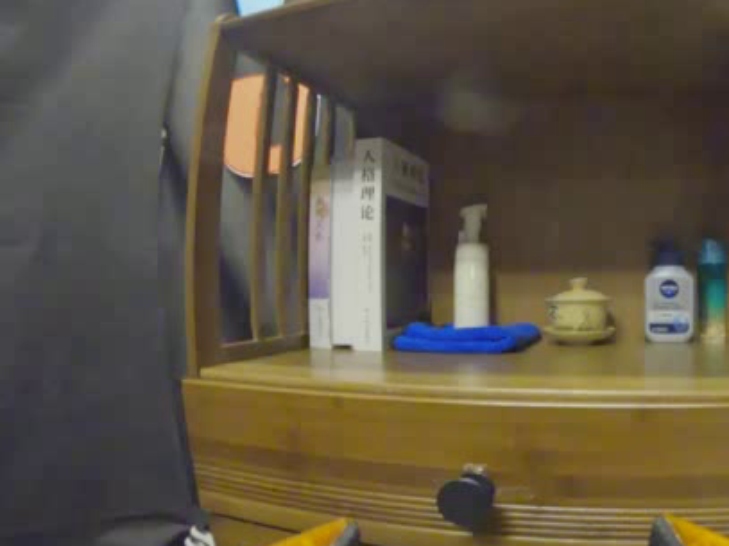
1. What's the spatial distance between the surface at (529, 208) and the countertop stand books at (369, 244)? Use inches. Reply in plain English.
About 9.1 inches, straight-line.
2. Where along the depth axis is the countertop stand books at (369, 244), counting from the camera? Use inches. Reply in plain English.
The depth is 25.6 inches.
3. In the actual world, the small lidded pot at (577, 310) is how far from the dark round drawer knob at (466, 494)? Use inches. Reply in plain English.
They're about 13.8 inches apart.
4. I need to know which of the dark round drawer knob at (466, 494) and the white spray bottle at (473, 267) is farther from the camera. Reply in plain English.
The white spray bottle is deeper.
